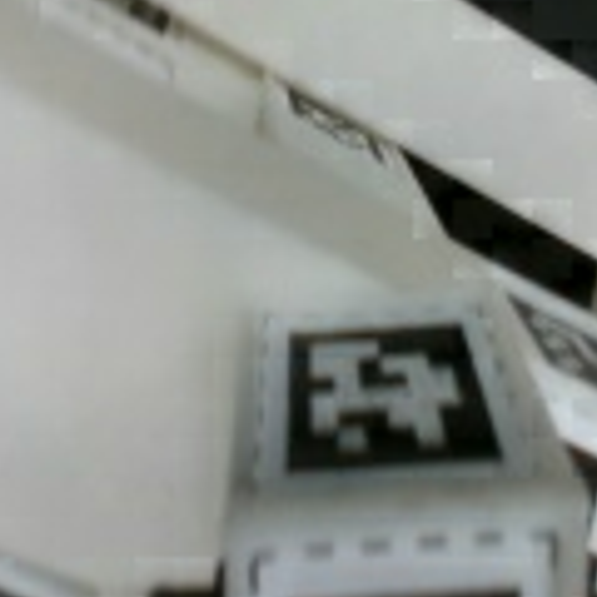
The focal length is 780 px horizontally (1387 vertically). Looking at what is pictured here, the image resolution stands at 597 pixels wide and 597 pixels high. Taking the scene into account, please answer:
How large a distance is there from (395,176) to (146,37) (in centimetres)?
4.8

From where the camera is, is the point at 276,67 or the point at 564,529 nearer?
the point at 564,529

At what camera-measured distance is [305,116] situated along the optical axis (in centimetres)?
14.2

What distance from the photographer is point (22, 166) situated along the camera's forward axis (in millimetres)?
87

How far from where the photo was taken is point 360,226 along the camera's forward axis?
0.103 meters

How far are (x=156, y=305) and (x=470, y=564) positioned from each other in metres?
0.042

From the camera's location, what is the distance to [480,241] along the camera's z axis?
0.636ft

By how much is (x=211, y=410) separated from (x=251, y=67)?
7.0cm

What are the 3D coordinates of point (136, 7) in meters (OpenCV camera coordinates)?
(-0.031, -0.032, 0.153)

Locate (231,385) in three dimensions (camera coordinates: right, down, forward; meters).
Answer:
(-0.008, 0.006, 0.093)

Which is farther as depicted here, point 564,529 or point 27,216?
point 27,216

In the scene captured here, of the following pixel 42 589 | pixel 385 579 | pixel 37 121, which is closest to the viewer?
pixel 385 579

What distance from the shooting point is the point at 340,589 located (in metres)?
0.063

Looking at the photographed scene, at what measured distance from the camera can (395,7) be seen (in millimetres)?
155

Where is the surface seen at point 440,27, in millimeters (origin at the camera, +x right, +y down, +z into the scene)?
(29, -31, 157)

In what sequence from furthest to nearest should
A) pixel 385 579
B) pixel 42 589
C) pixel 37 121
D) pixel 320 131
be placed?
pixel 42 589 → pixel 320 131 → pixel 37 121 → pixel 385 579

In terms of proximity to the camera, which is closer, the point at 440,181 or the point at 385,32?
the point at 385,32

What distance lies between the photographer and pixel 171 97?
0.348 feet

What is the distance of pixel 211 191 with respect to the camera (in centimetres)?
8.9

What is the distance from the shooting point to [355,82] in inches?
6.18

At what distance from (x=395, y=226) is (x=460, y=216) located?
89 millimetres
